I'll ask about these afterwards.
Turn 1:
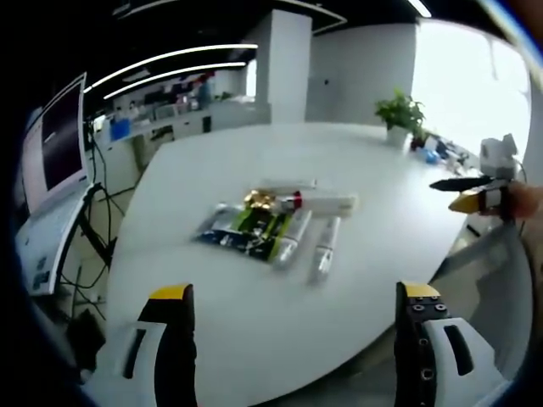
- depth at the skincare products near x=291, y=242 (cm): 26
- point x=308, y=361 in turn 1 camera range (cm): 14
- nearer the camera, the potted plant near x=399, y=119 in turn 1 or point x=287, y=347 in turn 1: point x=287, y=347 in turn 1
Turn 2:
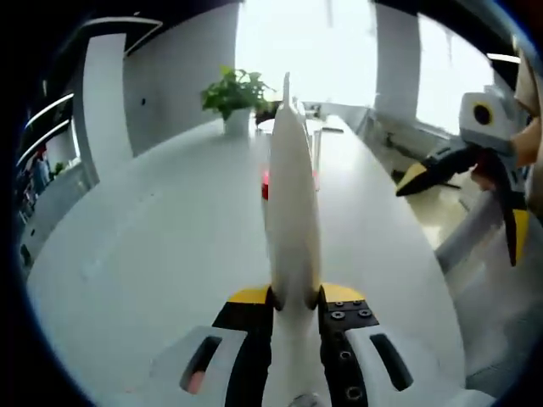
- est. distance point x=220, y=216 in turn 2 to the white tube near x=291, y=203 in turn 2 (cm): 25
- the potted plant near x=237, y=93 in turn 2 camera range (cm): 68
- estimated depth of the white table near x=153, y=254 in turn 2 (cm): 21
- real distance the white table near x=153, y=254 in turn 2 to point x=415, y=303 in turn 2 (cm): 37
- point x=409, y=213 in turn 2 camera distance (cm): 30
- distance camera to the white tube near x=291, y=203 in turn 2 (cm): 7
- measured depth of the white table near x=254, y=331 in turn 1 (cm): 17
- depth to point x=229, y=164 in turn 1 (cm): 54
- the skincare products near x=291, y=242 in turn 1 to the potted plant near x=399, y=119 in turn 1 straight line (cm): 101
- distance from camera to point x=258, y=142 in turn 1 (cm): 74
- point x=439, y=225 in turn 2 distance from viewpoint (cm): 136
